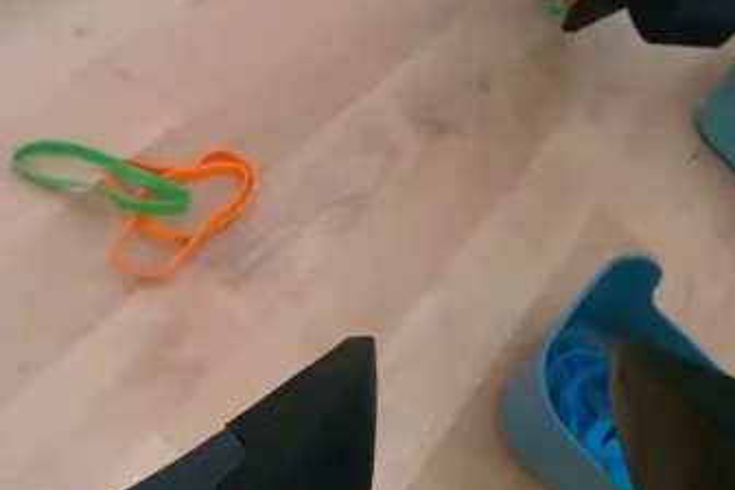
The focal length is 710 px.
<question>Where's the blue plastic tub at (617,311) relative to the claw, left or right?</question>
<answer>right</answer>
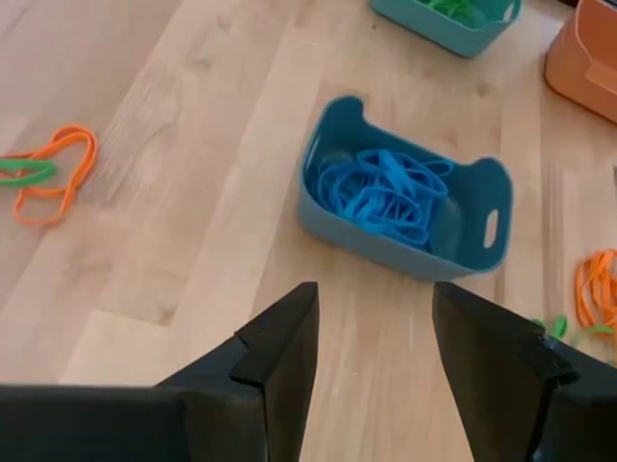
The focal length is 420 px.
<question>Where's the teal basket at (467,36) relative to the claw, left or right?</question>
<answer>right</answer>
